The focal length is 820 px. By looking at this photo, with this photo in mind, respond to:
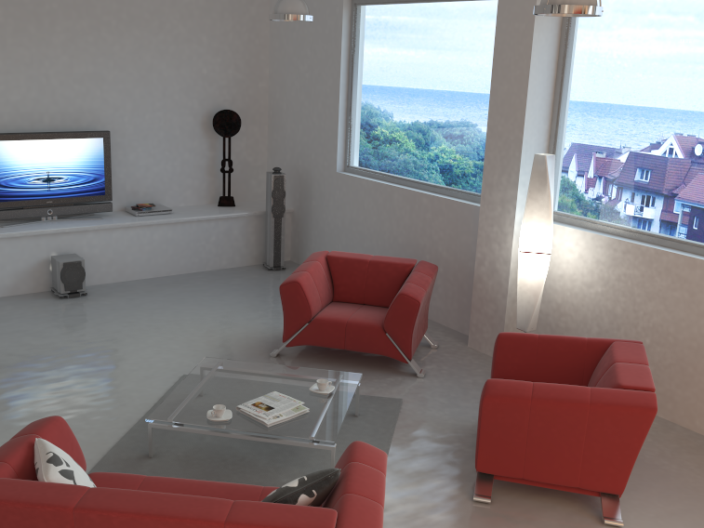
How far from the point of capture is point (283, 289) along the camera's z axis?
663cm

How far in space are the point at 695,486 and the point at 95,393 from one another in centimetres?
405

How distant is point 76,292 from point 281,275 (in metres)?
2.27

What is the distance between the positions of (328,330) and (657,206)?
2.61 metres

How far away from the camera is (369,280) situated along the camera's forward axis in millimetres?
7114

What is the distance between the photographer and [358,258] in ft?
23.6

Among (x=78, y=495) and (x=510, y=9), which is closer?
(x=78, y=495)

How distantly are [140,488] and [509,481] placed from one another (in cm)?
212

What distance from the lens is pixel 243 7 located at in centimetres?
953

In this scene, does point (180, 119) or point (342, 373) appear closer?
point (342, 373)

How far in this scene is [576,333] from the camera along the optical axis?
6571 mm

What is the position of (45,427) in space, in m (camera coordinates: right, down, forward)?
(-1.46, 0.78, 3.86)

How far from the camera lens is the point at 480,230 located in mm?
7021

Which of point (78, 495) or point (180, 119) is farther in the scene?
point (180, 119)

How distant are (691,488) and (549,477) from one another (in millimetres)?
989

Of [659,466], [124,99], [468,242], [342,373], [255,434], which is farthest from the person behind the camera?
[124,99]

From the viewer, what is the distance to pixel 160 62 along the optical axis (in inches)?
358

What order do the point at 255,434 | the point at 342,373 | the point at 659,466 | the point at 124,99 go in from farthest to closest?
the point at 124,99 > the point at 342,373 > the point at 659,466 > the point at 255,434

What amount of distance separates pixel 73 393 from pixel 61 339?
1195mm

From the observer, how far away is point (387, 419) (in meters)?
5.73

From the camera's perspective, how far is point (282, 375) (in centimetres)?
567

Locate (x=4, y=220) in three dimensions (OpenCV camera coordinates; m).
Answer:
(-3.59, -0.45, 8.38)

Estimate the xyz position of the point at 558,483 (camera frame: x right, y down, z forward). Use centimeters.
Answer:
(116, 124, 470)
